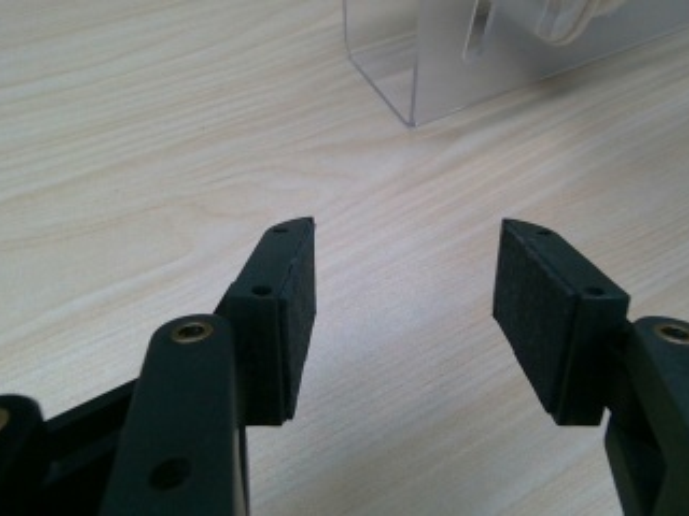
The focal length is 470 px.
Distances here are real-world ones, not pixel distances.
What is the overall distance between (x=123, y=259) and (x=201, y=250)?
28 millimetres

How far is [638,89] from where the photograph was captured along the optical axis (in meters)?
0.224

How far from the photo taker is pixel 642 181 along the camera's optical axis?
191 millimetres

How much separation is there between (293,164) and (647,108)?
0.172m

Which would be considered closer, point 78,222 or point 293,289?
point 293,289

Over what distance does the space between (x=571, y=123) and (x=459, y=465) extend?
0.535 feet

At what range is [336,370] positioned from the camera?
15.2 cm

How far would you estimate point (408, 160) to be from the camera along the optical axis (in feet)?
0.663

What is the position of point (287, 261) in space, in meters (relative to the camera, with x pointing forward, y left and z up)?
(0.092, 0.011, -0.001)

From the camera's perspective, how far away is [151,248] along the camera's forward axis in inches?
7.13

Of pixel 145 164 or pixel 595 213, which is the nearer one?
pixel 595 213

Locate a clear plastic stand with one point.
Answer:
(427,69)

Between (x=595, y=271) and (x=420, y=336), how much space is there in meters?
0.081

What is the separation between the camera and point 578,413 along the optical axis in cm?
8.1

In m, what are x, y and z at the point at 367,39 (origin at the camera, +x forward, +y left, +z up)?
(0.242, -0.012, 0.114)

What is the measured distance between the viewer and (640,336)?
0.069 m

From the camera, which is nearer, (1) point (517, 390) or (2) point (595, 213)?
(1) point (517, 390)

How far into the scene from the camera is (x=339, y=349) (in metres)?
0.156
